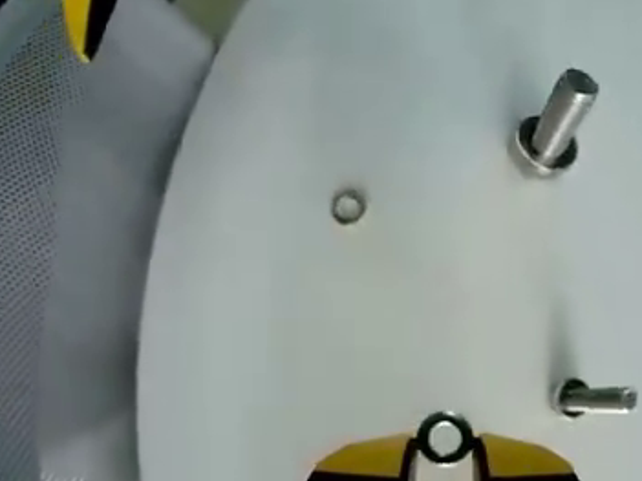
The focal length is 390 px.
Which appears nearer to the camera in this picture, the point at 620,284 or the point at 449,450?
the point at 449,450

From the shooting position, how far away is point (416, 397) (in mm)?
162

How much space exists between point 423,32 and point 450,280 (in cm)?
18.4

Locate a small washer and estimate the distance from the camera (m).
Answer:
(443,436), 0.112 m

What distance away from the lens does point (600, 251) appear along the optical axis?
164 mm

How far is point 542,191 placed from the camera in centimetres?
18.4

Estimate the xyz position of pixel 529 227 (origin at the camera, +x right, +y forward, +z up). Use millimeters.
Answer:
(106, 178, 8)

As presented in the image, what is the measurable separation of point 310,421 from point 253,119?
0.181 meters

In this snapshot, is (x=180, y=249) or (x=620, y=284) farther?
(x=180, y=249)

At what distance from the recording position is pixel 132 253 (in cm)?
23.5

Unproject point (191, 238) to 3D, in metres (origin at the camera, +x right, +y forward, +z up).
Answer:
(-0.077, 0.221, 0.002)

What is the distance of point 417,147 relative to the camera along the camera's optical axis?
209 mm

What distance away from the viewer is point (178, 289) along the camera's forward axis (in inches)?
8.30

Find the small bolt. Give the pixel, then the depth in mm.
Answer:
(595, 399), 110 mm

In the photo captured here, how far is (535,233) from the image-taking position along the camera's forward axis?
176 millimetres

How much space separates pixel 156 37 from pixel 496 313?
0.293m

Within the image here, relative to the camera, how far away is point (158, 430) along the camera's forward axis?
0.607 feet

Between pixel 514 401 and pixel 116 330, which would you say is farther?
pixel 116 330

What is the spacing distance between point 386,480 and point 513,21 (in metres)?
0.304
